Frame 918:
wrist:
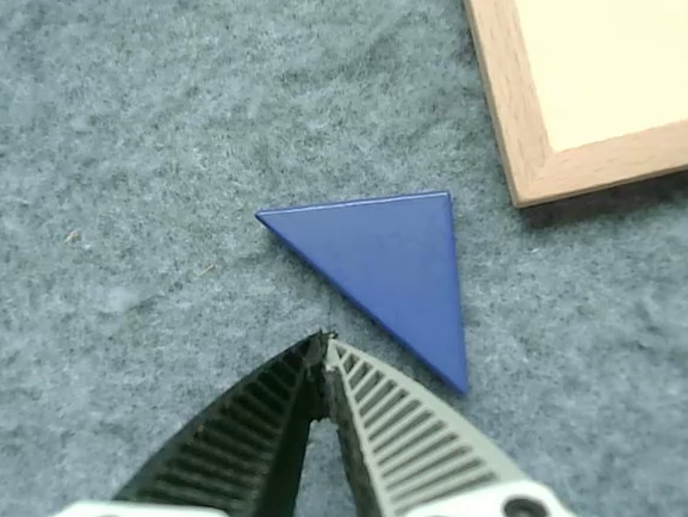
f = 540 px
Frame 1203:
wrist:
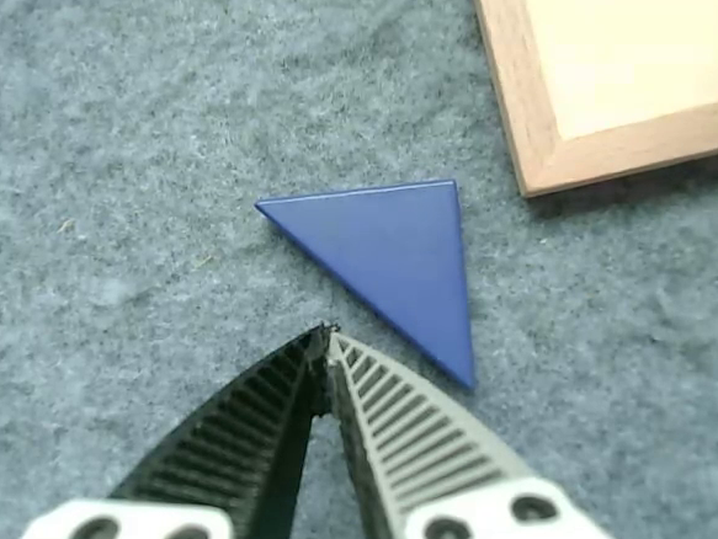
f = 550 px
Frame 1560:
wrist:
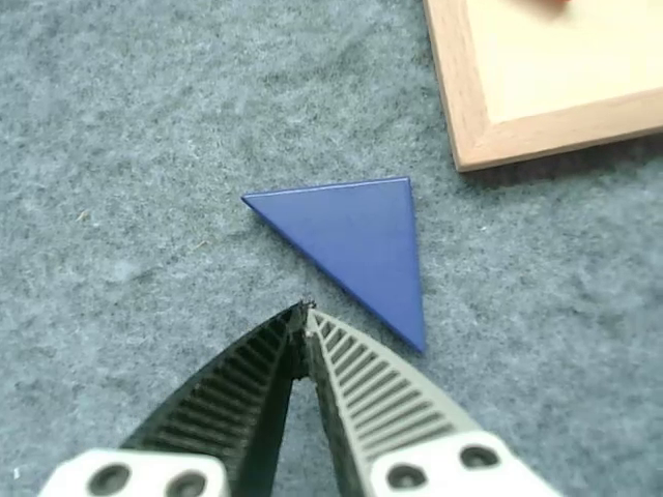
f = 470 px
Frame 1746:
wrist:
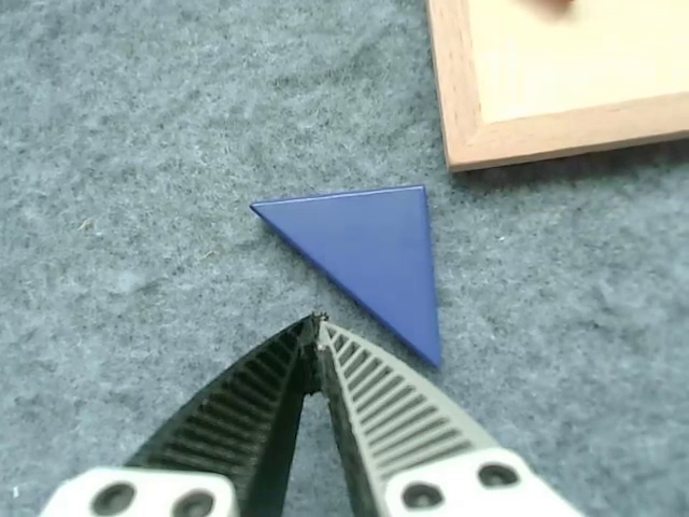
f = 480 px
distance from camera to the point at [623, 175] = 12.3 centimeters
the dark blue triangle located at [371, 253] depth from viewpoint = 12.3 centimeters
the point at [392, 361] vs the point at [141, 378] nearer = the point at [392, 361]
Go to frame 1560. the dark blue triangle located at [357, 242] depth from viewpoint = 12.2 centimeters
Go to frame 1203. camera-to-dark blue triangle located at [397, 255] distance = 12.2 centimeters
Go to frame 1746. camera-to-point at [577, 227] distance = 12.4 centimeters
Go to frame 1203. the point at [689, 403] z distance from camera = 11.8 centimeters
